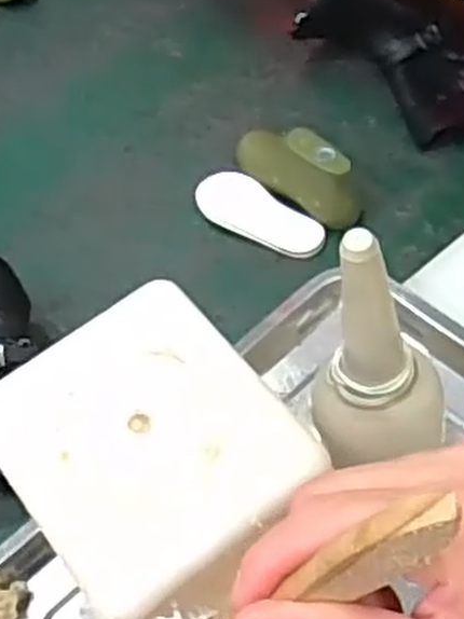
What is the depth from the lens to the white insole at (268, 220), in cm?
77.2
